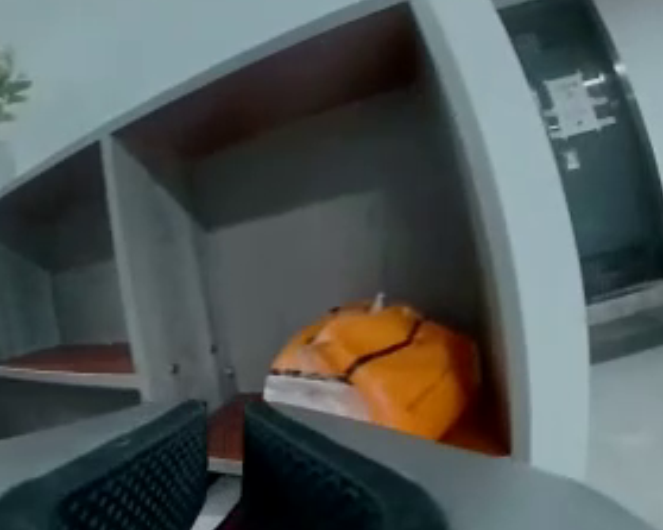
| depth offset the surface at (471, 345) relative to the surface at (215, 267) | -9.3 cm |
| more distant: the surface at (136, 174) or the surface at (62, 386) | The surface at (62, 386) |
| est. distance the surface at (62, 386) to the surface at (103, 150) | 43.9 cm |
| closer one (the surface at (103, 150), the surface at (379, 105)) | The surface at (103, 150) |
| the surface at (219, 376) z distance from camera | 35.4 cm |
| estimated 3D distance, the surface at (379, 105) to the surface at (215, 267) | 23.3 cm |
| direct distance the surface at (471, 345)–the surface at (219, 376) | 23.8 cm |
